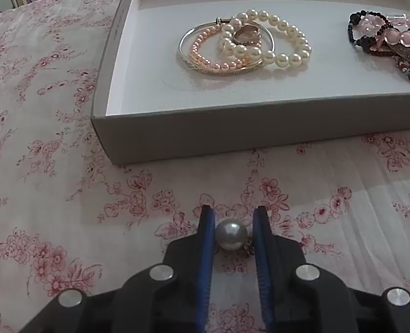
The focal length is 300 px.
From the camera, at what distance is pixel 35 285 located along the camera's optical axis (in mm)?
114

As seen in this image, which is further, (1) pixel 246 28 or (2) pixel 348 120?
(1) pixel 246 28

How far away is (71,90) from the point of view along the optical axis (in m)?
0.189

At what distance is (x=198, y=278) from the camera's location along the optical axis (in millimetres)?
79

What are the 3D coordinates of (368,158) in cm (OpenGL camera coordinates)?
(8.7, 0.3, -14.4)

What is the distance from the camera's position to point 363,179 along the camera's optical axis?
0.137 meters

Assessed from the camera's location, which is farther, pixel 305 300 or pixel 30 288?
pixel 30 288

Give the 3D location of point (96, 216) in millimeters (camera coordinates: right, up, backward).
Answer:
(-52, -24, -134)

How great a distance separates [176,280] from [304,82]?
151 mm

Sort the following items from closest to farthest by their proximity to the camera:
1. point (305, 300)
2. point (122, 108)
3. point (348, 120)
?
1. point (305, 300)
2. point (348, 120)
3. point (122, 108)

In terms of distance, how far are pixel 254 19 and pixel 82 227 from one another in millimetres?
192

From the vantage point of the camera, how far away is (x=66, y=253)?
12.3 centimetres

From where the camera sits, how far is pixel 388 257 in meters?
0.113

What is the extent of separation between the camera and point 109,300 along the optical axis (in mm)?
75

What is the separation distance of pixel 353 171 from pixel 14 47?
1.020ft

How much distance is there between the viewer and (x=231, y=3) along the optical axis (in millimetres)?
247

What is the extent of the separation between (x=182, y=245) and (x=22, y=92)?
183 millimetres
